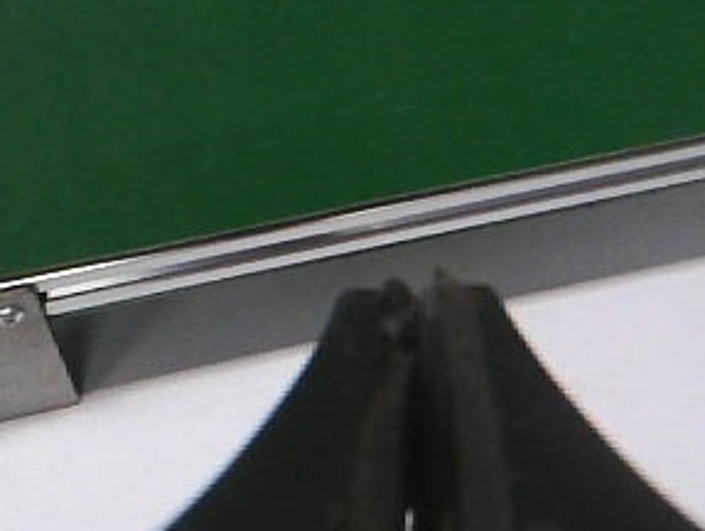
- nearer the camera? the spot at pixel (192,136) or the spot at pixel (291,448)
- the spot at pixel (291,448)
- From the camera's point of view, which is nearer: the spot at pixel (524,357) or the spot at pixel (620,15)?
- the spot at pixel (524,357)
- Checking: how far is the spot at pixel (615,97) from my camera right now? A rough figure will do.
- ~38 centimeters
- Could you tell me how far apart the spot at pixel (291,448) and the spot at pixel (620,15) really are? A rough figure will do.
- ~34 centimeters
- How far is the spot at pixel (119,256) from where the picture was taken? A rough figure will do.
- ~36 centimeters
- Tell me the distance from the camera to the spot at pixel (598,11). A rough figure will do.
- ~40 centimeters
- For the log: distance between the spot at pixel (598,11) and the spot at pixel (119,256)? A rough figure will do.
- ~18 centimeters
